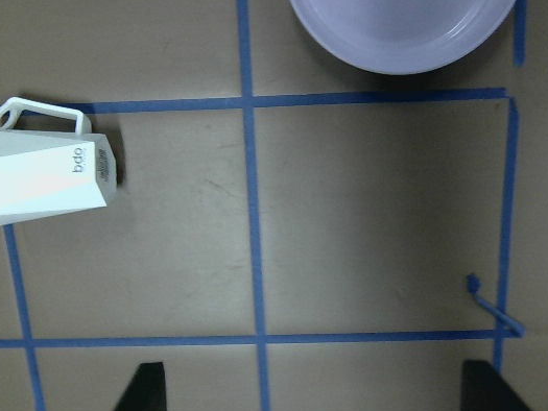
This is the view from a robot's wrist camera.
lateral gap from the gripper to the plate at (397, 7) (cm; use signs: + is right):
8.9
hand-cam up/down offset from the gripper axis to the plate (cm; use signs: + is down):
-18.8
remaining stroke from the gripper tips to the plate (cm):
27.4
